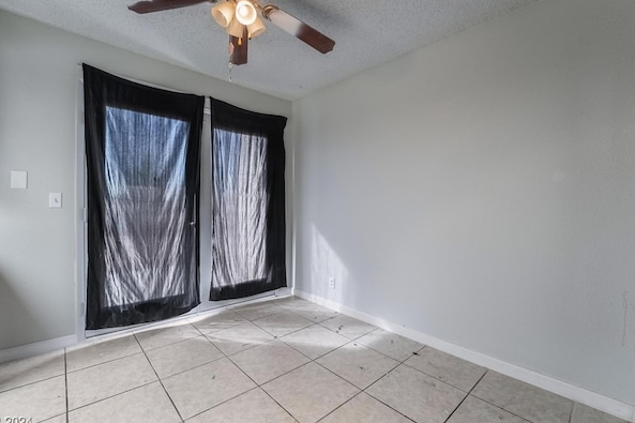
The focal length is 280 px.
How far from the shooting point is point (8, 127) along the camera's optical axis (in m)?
2.03

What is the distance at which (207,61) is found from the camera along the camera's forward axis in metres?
2.70

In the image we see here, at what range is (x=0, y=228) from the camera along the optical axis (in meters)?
2.02

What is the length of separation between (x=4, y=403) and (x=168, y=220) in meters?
1.53

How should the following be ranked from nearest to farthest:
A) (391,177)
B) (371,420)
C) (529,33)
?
1. (371,420)
2. (529,33)
3. (391,177)

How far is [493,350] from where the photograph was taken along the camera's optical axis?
209 cm

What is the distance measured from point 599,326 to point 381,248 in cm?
154

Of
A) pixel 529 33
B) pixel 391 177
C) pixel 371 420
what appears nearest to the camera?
pixel 371 420

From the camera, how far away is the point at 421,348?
7.82 feet

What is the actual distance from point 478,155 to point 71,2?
3.12 metres

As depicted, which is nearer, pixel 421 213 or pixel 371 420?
pixel 371 420

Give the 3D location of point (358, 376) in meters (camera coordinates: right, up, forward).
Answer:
(0.29, -1.16, 1.99)

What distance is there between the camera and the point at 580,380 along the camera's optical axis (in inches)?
69.1

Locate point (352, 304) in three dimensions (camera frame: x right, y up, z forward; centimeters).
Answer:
(38, -100, 304)

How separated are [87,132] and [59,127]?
0.19 meters

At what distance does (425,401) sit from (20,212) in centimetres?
315

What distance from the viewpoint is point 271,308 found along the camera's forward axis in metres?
3.25

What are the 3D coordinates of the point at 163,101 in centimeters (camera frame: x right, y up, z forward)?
(-147, 105, 263)

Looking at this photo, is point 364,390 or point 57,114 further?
point 57,114

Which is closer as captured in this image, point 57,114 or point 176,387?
point 176,387

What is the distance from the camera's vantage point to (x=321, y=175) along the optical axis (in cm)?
337

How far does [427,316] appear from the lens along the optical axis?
2.45 meters

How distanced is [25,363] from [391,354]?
2.75 m
